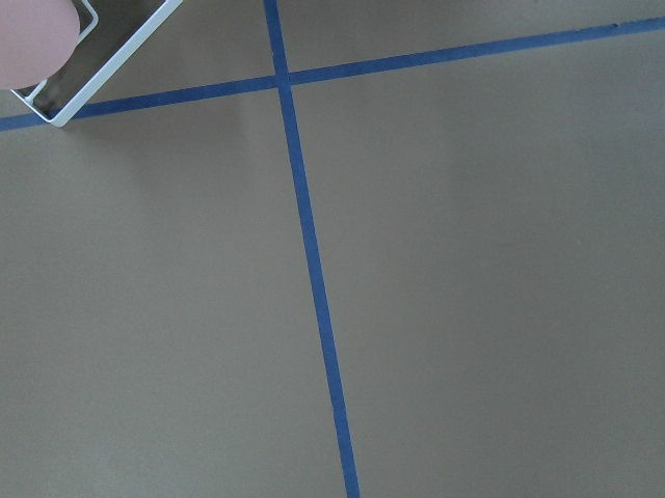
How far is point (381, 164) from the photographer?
0.37m

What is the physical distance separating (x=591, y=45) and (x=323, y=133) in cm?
22.3

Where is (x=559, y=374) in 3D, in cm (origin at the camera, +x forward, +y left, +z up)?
(37.7, -17.7, -9.6)

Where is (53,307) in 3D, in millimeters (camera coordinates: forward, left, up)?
(359, 208, -42)

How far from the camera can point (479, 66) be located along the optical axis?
0.37m

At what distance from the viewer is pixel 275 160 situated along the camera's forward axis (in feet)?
1.20

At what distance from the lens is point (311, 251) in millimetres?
368

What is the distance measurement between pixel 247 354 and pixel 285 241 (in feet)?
0.30

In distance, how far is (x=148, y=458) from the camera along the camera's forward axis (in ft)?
1.19

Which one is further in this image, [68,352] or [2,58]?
[68,352]

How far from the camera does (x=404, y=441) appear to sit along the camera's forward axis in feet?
1.22

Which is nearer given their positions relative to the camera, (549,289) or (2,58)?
(2,58)

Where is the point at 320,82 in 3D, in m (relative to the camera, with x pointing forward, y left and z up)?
(0.369, 0.010, 0.129)

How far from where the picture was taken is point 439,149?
373 mm

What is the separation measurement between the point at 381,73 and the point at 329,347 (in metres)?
0.21

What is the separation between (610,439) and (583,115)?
256 millimetres

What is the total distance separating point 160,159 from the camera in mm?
363

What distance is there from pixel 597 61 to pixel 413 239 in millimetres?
203

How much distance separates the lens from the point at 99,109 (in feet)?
1.18

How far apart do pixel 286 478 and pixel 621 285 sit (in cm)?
30.0
